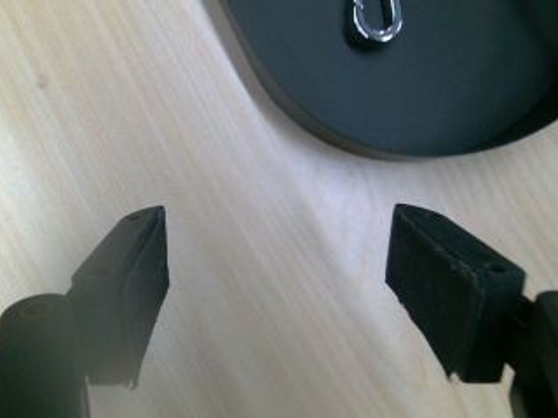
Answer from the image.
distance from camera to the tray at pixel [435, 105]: 172 millimeters
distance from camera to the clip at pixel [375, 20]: 169 millimeters
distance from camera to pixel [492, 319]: 72 millimeters
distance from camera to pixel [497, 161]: 178 millimeters
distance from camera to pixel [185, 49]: 167 millimeters
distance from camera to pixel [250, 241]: 172 millimeters
